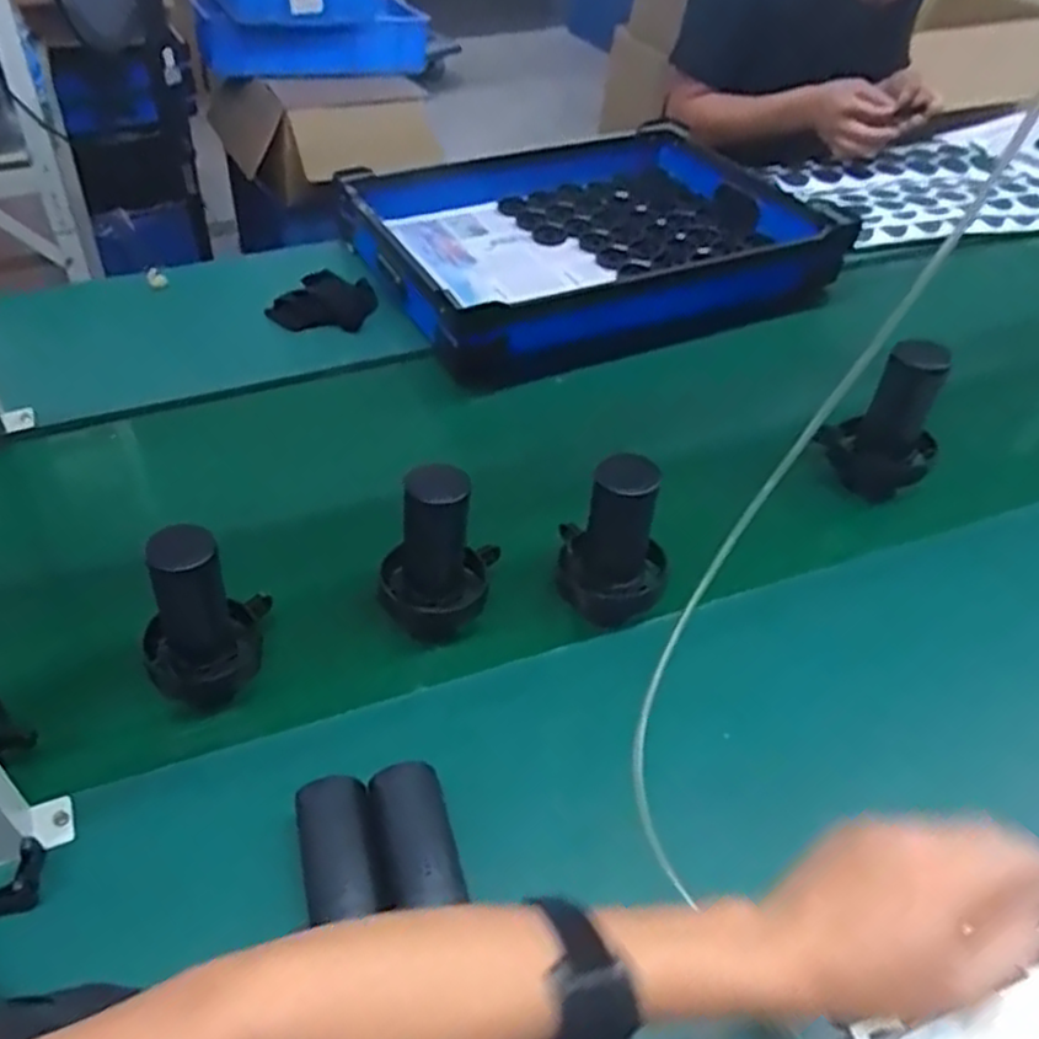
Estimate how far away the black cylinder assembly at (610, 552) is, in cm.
74.0
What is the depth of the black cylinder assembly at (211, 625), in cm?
68.5
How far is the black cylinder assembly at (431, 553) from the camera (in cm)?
73.1
